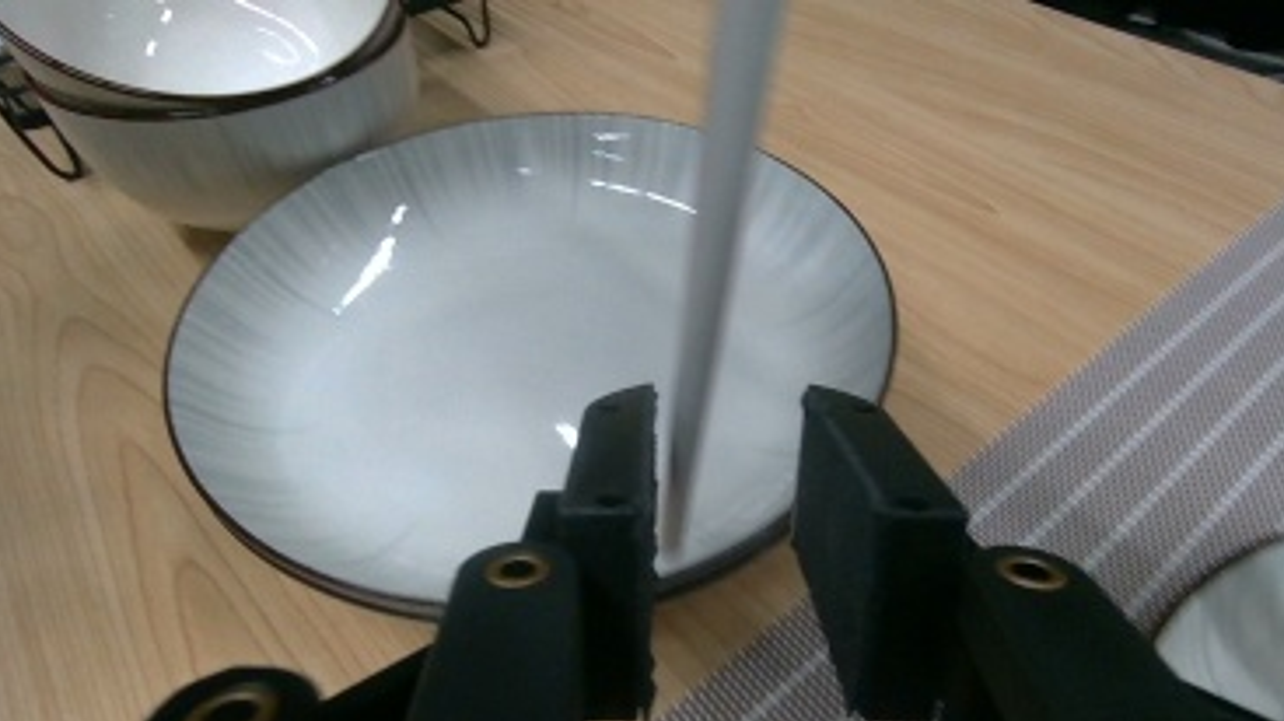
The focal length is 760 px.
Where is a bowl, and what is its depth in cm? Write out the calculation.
Location: (204, 166)
Edge pixels: (88, 165), (413, 95)
Size in the image = √((413 - 88)² + (165 - 95)²) = 332 px
Real size ≈ 9.8 cm
Depth = focal length × real size / size in the image = 760 × 9.8 / 332 = 22.4 cm
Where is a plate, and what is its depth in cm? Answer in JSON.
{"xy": [439, 299], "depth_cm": 23.4}
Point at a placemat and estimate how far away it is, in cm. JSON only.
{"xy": [1208, 446], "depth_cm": 20.7}
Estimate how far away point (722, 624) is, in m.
0.174
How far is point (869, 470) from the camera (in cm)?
8.0
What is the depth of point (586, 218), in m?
0.253
